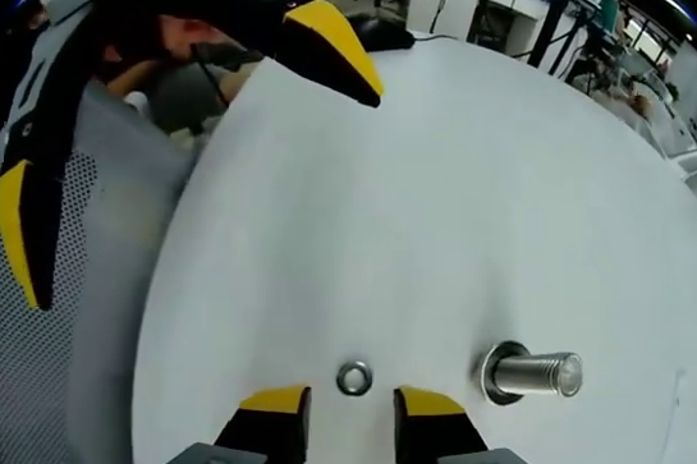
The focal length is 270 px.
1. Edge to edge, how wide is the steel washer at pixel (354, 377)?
About 1.8 centimeters across.
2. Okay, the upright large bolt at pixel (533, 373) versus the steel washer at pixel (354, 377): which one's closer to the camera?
The upright large bolt is closer to the camera.
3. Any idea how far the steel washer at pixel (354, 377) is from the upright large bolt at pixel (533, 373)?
Estimated: 8.8 centimeters.
